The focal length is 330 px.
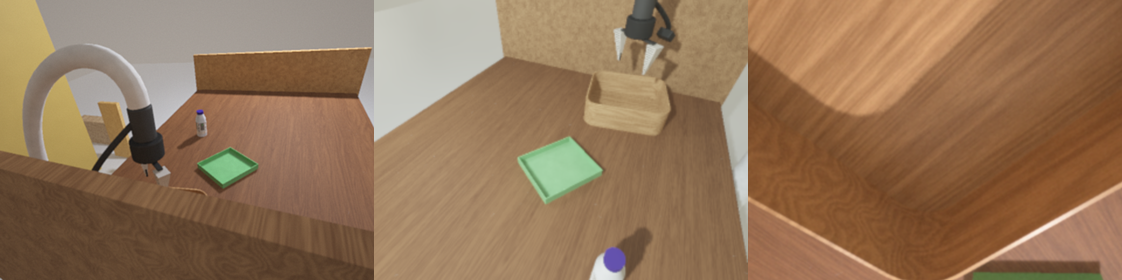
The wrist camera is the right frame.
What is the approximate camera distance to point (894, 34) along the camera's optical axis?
0.23m

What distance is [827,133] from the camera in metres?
0.28

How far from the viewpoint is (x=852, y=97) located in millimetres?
256

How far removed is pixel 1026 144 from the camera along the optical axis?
27.2 centimetres

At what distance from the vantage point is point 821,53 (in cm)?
23.9

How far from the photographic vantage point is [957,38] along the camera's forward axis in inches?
9.00

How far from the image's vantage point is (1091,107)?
251 millimetres

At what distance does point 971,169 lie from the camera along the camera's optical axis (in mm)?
289

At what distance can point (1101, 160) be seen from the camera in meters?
0.21

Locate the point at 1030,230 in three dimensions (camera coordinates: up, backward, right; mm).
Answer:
(-62, -219, 65)
